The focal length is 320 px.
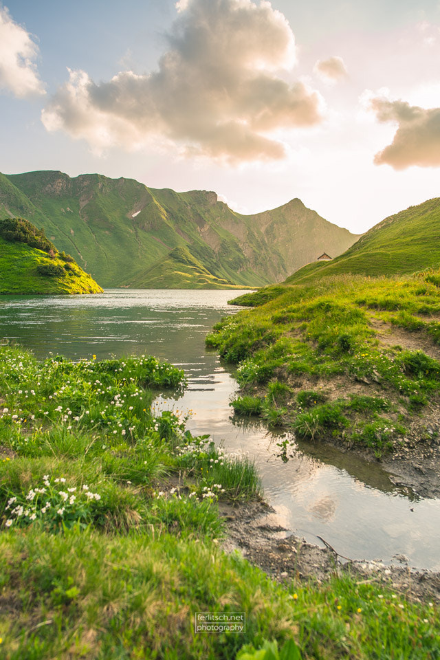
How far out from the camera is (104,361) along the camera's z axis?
15.7m

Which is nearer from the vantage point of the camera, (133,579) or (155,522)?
(133,579)

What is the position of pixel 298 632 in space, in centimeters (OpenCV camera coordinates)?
(72, 277, 291)

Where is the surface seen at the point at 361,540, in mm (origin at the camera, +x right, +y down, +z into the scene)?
(2521, 3759, 5676)

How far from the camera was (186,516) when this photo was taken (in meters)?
5.25

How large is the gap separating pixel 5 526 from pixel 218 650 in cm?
341

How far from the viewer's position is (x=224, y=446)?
968 centimetres

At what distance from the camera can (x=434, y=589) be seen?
4508 mm

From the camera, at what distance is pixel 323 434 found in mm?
10125

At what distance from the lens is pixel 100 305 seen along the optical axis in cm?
7650

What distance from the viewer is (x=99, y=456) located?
6.67 m

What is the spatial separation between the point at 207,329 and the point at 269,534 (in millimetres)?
33657

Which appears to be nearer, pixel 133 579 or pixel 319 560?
pixel 133 579

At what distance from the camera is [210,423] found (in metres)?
11.6

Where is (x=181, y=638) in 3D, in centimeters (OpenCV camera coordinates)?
(-34, 270, 279)

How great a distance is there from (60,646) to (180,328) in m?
36.6

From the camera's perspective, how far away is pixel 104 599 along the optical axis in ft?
9.73

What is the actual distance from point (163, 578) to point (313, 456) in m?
6.80

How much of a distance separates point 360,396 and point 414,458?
258cm

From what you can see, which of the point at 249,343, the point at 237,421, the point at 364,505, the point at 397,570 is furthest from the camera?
the point at 249,343

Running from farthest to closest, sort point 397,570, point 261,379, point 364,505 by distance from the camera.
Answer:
point 261,379 > point 364,505 > point 397,570

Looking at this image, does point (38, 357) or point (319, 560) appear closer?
point (319, 560)

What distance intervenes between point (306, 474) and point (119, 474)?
463 cm
